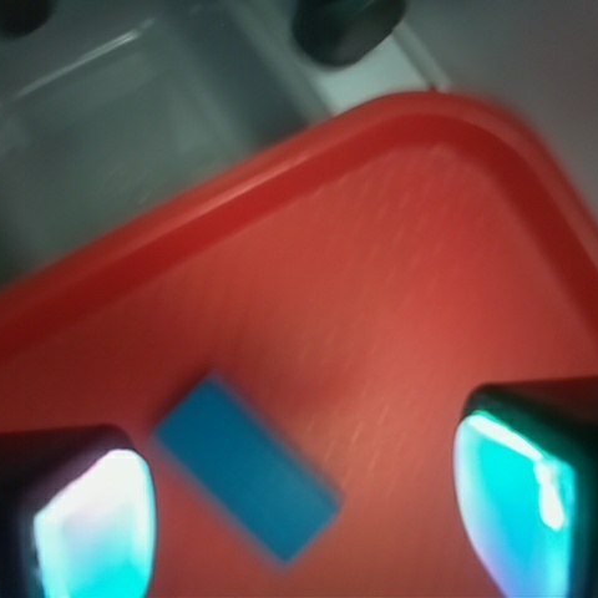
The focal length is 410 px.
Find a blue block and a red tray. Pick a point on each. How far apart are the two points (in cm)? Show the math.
Blue block: at (258, 479), depth: about 13.7 cm
Red tray: at (405, 256), depth: about 15.4 cm
Gap across the image: about 9.4 cm
Depth gap = 15.4 - 13.7 = 1.7 cm
Straight-line distance = sqrt(gap across the image^2 + depth gap^2) = sqrt(9.4^2 + 1.7^2) = 9.6 cm
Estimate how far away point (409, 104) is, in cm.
14.8
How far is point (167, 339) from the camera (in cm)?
14.1
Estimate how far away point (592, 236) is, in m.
0.151
